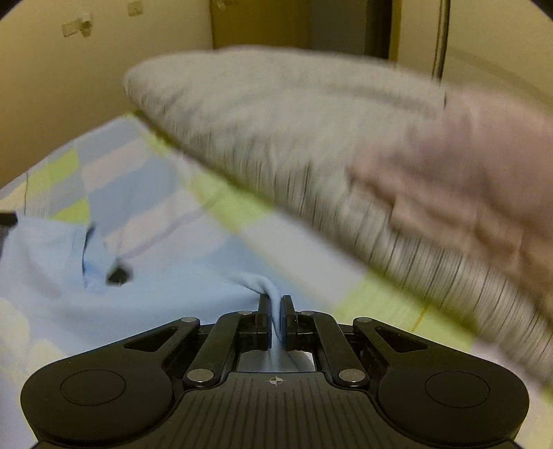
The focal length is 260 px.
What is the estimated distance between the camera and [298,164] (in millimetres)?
247

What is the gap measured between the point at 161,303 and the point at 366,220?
0.18m

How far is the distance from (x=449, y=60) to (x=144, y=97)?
5.272ft

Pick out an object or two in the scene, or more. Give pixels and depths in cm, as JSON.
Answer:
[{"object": "pillow", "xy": [294, 145], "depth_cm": 25.2}, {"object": "T-shirt", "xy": [156, 294], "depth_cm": 18.7}]

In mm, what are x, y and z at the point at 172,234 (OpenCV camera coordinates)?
(-115, -3, 267)

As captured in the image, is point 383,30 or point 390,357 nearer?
point 390,357

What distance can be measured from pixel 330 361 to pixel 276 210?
0.764 feet

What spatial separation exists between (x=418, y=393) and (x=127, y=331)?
19.3 centimetres

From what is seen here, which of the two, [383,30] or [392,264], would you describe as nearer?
[392,264]

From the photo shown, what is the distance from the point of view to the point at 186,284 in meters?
0.19

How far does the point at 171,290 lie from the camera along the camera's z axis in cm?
18.9

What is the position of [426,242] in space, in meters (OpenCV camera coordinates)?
(0.124, 0.004, 0.189)

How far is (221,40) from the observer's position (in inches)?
54.14

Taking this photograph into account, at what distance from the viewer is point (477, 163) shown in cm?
15.3

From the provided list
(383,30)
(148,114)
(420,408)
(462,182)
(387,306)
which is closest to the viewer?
(420,408)

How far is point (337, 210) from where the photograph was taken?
0.754 ft

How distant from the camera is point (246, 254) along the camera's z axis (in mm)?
246

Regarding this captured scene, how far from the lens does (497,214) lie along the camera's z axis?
0.480 feet
